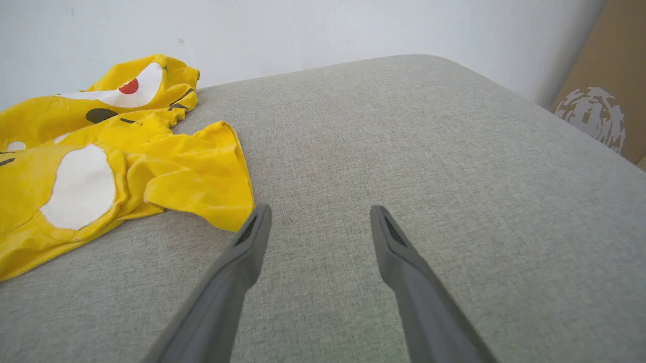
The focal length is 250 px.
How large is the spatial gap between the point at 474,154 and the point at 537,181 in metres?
0.04

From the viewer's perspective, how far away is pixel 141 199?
0.16 m

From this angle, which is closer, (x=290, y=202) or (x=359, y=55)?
(x=290, y=202)

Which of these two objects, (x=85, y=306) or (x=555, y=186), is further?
(x=555, y=186)

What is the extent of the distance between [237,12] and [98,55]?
264 millimetres

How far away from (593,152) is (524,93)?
1.990 feet

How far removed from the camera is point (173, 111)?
0.842 feet

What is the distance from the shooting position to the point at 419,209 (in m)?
0.16

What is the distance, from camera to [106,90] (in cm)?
26.6

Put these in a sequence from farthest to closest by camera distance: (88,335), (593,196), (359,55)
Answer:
(359,55)
(593,196)
(88,335)

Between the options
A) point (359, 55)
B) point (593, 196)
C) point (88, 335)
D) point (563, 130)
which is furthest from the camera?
point (359, 55)

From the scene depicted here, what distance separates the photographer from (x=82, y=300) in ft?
0.43

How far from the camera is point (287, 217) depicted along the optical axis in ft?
0.52

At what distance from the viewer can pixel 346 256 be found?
14.0 centimetres

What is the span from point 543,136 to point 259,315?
0.26 m

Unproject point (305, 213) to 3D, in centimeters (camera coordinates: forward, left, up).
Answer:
(16.0, 1.1, -2.1)

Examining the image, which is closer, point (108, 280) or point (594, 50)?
point (108, 280)

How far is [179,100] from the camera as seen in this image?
0.917 feet

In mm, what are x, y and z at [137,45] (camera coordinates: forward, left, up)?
(433, 333, 245)

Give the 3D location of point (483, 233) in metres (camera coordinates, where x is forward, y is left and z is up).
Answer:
(0.144, -0.095, -0.031)

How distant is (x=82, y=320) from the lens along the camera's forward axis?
0.12m

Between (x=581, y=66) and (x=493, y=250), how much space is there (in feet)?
2.42

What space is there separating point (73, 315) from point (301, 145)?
177 millimetres
